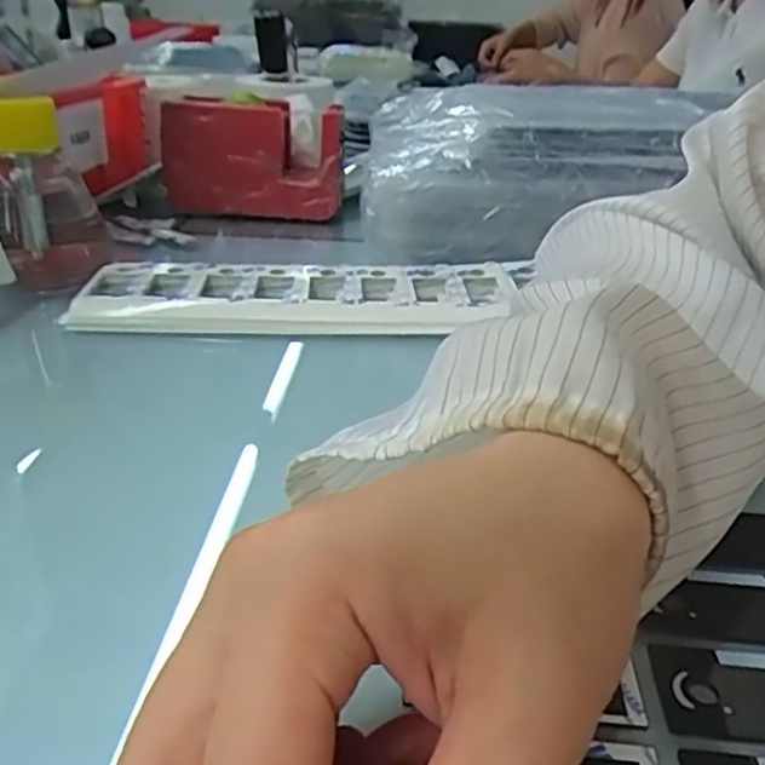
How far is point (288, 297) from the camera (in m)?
0.406
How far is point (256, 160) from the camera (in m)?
0.545
